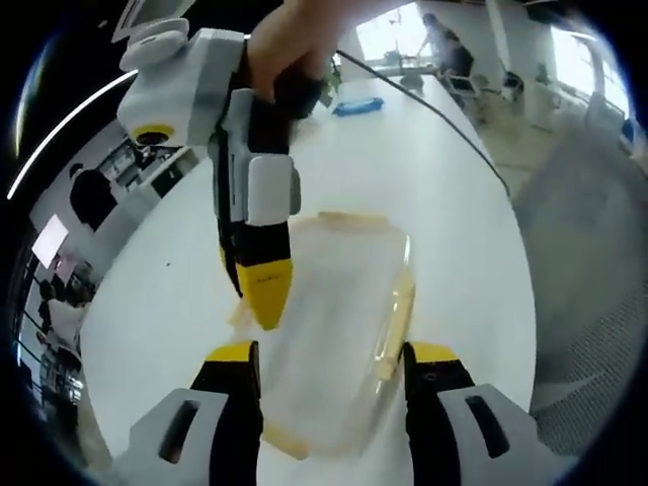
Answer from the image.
Of the two, the point at (x=163, y=247) and the point at (x=278, y=384), which one is farther back? Reply in plain English.
That's the point at (x=163, y=247).
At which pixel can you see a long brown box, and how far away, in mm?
I don't see the long brown box anywhere in the frame.
Which lies at a shorter distance from the camera: the white table at (x=425, y=162) or the point at (x=291, y=377)? Reply in plain English.
The point at (x=291, y=377).
what depth is the point at (x=332, y=260) at
Reply in plain English.
Looks like 263 mm.
